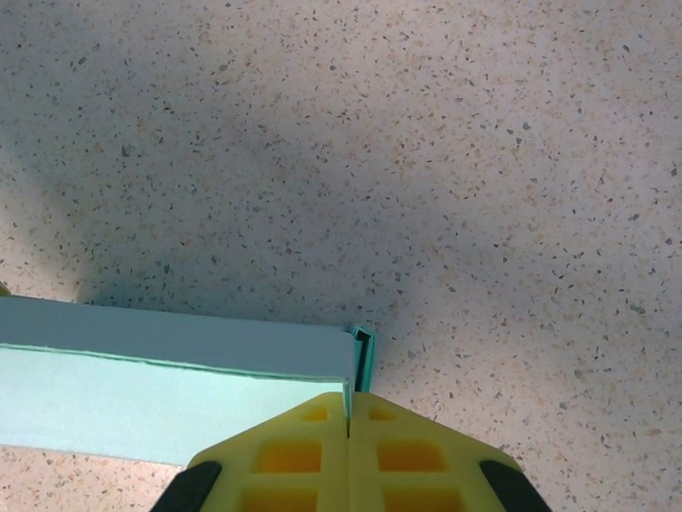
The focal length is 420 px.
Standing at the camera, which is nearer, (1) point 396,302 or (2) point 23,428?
(2) point 23,428

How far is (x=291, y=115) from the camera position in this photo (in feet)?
0.757

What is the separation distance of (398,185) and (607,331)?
0.422 feet

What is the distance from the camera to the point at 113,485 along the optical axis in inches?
8.38

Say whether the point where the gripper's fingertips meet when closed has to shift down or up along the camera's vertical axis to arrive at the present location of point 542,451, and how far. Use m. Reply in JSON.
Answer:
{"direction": "down", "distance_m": 0.059}

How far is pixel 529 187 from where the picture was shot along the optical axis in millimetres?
218

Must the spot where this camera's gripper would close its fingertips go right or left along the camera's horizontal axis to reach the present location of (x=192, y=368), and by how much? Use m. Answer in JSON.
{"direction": "left", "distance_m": 0.035}

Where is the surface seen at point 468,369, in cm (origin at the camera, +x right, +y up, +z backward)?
(6.3, -5.5, -20.9)

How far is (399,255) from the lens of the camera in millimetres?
218

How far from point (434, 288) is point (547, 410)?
0.081 meters

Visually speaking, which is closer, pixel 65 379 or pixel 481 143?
pixel 65 379

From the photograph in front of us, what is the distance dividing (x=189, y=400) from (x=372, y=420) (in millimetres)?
47

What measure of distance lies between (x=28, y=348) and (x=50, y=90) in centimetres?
21.5

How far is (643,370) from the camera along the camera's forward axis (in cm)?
20.3

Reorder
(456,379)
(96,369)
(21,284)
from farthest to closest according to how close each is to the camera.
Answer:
(21,284), (456,379), (96,369)

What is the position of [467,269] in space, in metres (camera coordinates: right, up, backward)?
(0.064, -0.005, -0.215)

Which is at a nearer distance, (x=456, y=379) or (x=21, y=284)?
(x=456, y=379)

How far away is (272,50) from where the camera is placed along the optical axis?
236 millimetres

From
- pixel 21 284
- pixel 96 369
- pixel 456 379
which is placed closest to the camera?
pixel 96 369

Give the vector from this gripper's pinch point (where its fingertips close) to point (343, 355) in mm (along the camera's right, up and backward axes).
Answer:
(-1, 13, -4)

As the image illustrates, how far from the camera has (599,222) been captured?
0.699 feet

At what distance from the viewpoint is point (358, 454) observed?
0.065 metres

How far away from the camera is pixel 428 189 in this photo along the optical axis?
221 millimetres

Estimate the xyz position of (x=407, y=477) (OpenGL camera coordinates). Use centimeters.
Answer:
(0.9, -3.1, -6.0)

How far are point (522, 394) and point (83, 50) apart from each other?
0.311m

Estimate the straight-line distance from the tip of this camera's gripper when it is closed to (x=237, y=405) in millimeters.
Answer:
27

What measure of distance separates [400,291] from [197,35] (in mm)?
187
